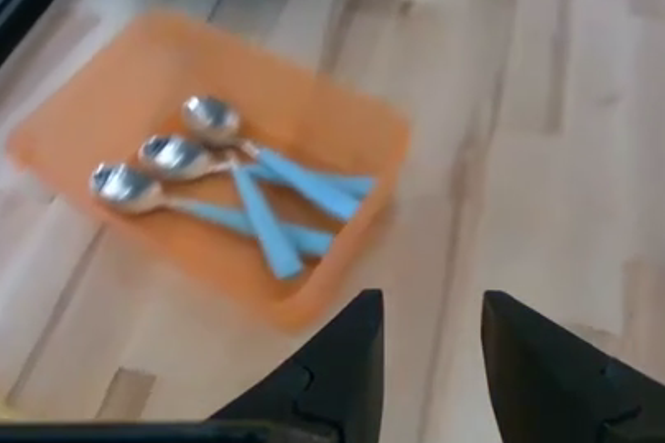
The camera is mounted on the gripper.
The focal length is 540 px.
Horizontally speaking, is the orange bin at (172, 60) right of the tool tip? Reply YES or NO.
NO

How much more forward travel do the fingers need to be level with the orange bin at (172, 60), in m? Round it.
The orange bin at (172, 60) is 0.26 m ahead.

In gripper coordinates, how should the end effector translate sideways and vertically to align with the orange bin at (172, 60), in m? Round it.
Move the gripper 0.15 m to the left and 0.04 m up.

